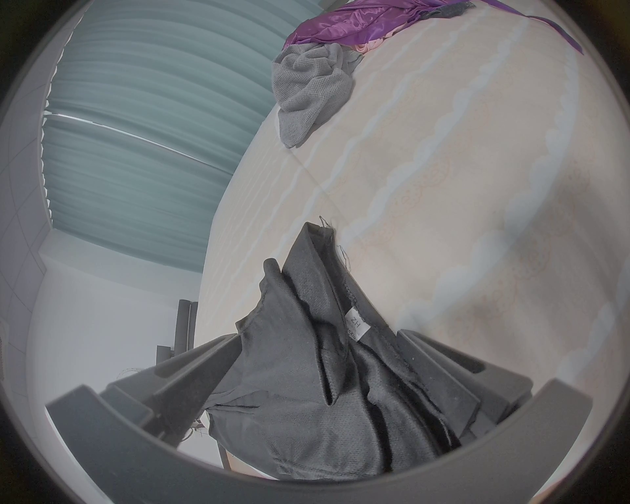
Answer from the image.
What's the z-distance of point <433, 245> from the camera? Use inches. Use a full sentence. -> From where the picture was taken, point <433, 245> is about 3.4 in away.
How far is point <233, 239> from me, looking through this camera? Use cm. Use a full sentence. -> In camera coordinates, point <233, 239> has a depth of 44.9 cm.
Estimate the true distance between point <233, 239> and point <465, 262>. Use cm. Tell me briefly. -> Straight-line distance, point <233, 239> to point <465, 262>: 48.8 cm.
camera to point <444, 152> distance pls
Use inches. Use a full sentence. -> Seen from the camera, point <444, 152> lies at a depth of 3.5 in.
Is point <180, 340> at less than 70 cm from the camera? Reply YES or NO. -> NO.
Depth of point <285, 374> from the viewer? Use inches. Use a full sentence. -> The camera is separated from point <285, 374> by 4.8 in.
